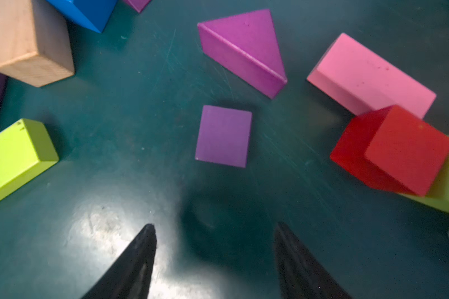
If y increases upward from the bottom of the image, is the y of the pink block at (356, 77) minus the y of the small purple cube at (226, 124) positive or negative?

Positive.

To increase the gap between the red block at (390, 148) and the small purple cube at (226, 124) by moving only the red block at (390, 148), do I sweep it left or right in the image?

Right.

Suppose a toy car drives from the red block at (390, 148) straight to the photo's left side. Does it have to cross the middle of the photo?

Yes.

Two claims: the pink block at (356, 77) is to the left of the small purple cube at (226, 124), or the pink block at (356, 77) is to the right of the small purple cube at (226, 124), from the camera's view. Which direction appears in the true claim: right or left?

Right.

